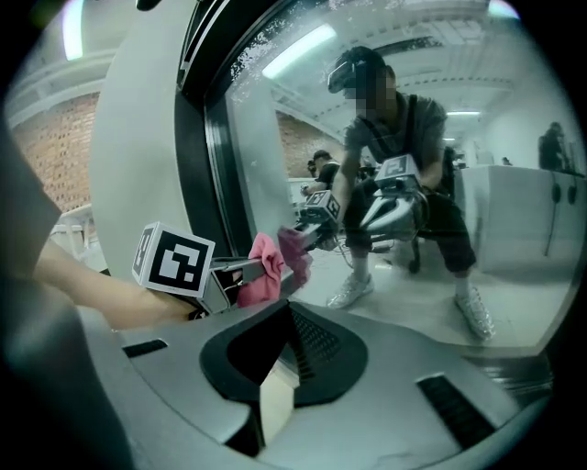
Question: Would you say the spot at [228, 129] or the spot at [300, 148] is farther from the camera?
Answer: The spot at [300, 148].

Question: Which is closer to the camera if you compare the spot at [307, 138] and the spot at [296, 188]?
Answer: The spot at [296, 188] is closer to the camera.

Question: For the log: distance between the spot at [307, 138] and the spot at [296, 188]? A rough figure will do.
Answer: approx 1.9 meters

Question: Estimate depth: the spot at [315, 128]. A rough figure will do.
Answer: Around 3.1 meters.

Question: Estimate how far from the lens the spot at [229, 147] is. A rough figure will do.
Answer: The depth is 0.4 meters.

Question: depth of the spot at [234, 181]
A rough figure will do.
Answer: Approximately 0.4 meters.

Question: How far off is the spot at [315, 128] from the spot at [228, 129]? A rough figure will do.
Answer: Straight line: 3.8 meters.

